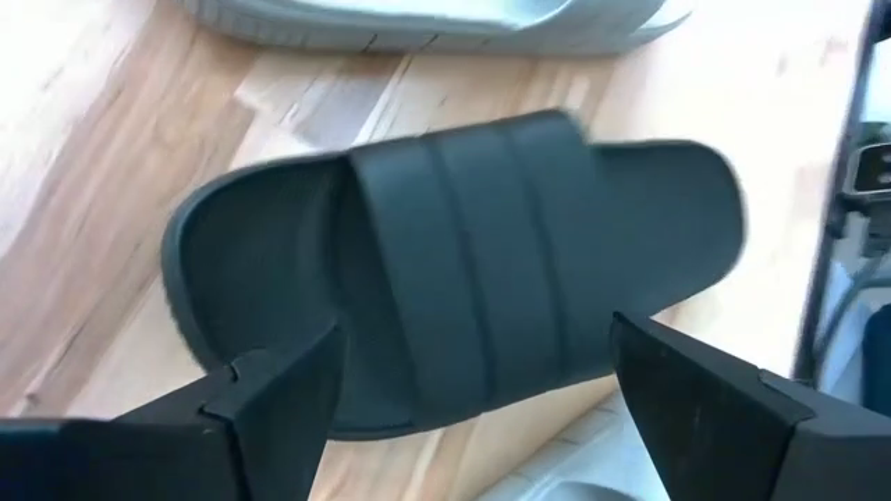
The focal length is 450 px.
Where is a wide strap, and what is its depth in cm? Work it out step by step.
Location: (481, 203)
Endpoints: (465, 128), (535, 393)
Size in the image = √((535 − 465)² + (393 − 128)²) = 274 px
Physical size ≈ 9.0 cm
Depth = focal length × physical size / size in the image = 450 × 9.0 / 274 = 14.8 cm
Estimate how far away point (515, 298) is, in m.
0.146
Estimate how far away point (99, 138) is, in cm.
14.5
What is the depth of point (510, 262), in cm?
14.7
